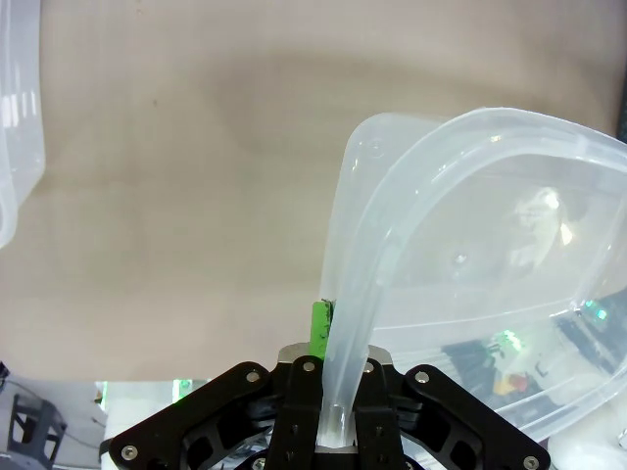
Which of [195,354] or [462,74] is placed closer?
[462,74]

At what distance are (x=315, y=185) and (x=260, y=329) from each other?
0.597 ft

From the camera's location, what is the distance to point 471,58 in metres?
0.279

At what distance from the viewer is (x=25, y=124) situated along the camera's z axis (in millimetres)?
228

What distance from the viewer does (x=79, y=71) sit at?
222mm

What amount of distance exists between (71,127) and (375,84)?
265 mm

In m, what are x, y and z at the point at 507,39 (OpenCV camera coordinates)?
(0.192, -0.198, 0.273)

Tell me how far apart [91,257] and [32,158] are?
0.116 meters

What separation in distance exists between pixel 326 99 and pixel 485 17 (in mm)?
178

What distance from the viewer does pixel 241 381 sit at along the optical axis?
0.326 feet

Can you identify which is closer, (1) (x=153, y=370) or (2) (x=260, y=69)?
(2) (x=260, y=69)

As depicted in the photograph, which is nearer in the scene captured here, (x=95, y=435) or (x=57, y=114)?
(x=57, y=114)

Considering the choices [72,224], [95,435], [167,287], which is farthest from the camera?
[95,435]

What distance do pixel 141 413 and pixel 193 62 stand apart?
499 mm

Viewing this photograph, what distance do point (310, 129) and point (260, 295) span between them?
18.0 centimetres

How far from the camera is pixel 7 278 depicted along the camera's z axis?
0.294m

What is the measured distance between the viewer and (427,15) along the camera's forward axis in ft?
0.832

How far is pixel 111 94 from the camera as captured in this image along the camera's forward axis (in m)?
0.239

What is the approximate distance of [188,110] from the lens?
0.859 feet

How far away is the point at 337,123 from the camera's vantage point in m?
0.293

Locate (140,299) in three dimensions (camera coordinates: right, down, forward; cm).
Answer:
(-18.3, 6.3, 34.4)

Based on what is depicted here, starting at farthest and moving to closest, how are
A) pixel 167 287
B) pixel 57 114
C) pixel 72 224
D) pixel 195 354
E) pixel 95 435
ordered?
pixel 95 435
pixel 195 354
pixel 167 287
pixel 72 224
pixel 57 114

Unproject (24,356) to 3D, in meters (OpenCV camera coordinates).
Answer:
(-0.400, 0.162, 0.354)
